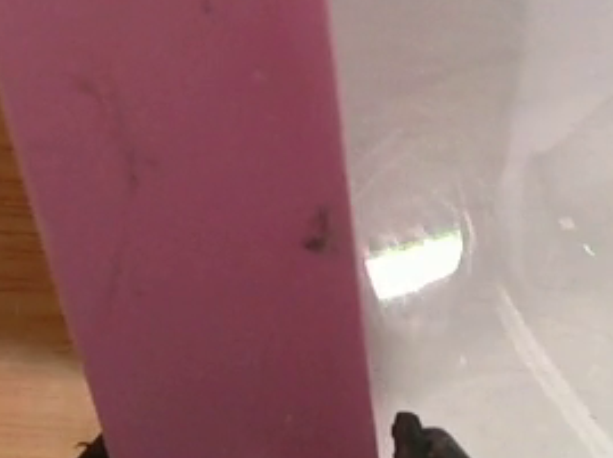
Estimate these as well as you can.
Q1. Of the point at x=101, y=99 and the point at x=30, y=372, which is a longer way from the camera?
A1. The point at x=30, y=372

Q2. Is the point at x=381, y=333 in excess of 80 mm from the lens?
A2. Yes

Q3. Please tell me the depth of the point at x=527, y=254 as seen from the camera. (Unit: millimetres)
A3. 107 mm

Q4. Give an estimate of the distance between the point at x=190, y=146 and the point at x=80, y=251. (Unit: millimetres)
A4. 12 mm

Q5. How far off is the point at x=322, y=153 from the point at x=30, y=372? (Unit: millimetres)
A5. 57 mm

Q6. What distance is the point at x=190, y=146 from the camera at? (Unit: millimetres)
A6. 63 mm

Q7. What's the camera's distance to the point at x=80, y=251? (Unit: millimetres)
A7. 66 mm

